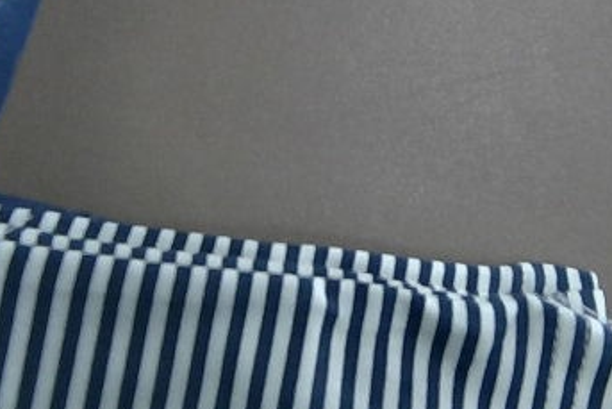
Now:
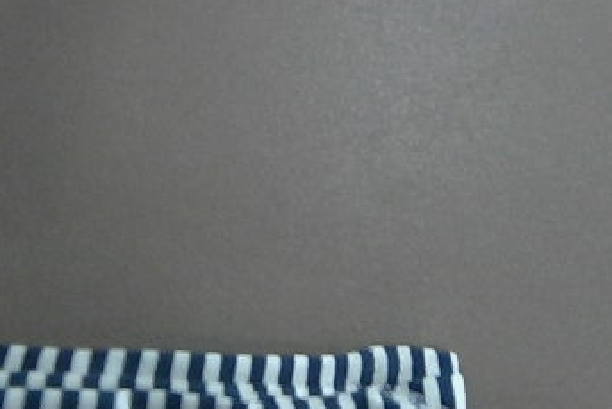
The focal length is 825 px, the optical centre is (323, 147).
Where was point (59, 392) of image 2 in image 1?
[266, 275]
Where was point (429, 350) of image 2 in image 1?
[571, 269]
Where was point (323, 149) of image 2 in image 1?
[473, 82]
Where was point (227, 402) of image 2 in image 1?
[407, 293]
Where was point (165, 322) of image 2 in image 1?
[340, 223]
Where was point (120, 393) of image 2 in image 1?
[316, 280]
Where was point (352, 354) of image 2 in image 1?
[503, 267]
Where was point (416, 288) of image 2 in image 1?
[557, 207]
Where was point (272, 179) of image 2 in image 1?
[428, 106]
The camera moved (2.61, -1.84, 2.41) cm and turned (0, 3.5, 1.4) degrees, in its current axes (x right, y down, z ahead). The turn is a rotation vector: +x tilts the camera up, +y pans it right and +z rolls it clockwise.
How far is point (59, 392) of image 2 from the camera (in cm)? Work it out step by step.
In image 1: (266, 275)
Lens distortion: small
Corrected for the turn = (266, 275) rotated by (0, -3.5, -1.4) degrees = (218, 278)
Parallax in x = 218 - 59 = 159 px
Pixels from centre = 218 - 323 = -105 px
Depth = (focal length × move right - pixels from centre × move ahead) / parallax = (825 × 2.61 - (-105) × 2.41) / 159 = (2153.25 - (-253.05)) / 159 = 2406.3 / 159 = 15.1 cm
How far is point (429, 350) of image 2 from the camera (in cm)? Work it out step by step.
In image 1: (571, 269)
Lens distortion: small
Corrected for the turn = (571, 269) rotated by (0, -3.5, -1.4) degrees = (520, 262)
Parallax in x = 520 - 429 = 91 px
Pixels from centre = 520 - 323 = 197 px
Depth = (focal length × move right - pixels from centre × move ahead) / parallax = (825 × 2.61 - 197 × 2.41) / 91 = (2153.25 - 474.77) / 91 = 1678.48 / 91 = 18.4 cm
